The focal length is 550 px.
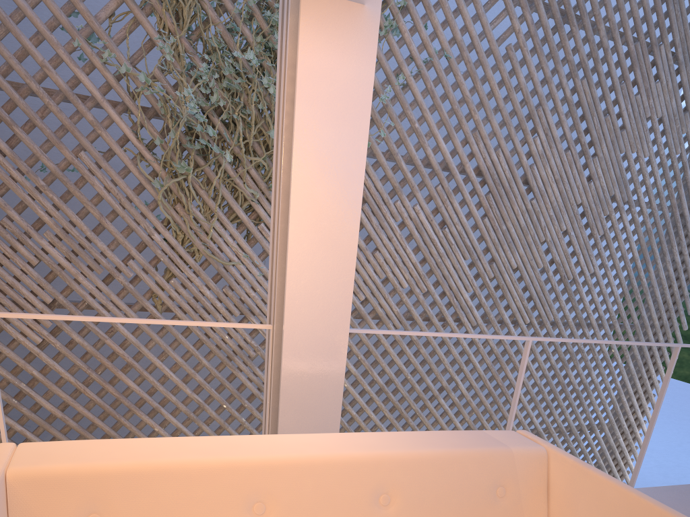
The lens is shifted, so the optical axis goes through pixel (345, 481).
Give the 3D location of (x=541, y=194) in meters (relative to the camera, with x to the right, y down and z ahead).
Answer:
(1.12, -1.64, 3.17)

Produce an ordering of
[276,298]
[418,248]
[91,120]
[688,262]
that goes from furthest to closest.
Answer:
[688,262]
[418,248]
[91,120]
[276,298]

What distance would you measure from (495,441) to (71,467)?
748 mm

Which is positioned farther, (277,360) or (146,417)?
(146,417)

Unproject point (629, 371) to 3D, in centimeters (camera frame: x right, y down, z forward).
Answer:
(217, -84, 423)

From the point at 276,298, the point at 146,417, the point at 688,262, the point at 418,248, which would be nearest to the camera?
the point at 276,298

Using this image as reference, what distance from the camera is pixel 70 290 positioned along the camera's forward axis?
2.38 metres

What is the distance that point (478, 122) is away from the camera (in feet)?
9.26

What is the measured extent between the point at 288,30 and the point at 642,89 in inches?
123

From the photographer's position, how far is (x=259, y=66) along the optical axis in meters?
2.31

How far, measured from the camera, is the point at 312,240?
1124mm

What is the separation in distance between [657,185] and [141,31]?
3.26 meters

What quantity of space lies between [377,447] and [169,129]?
2.09 metres

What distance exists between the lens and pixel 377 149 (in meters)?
2.65

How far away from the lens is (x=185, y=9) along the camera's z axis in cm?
209

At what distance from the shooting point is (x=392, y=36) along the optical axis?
8.15ft

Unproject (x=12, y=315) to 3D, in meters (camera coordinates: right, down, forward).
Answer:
(-0.65, -0.32, 1.08)

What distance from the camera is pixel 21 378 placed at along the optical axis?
3.72 m

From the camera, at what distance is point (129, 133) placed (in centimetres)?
220

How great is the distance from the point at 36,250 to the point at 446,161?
6.54 feet

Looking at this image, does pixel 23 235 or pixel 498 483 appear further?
pixel 23 235

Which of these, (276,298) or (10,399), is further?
(10,399)

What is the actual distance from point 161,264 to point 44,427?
5.68ft
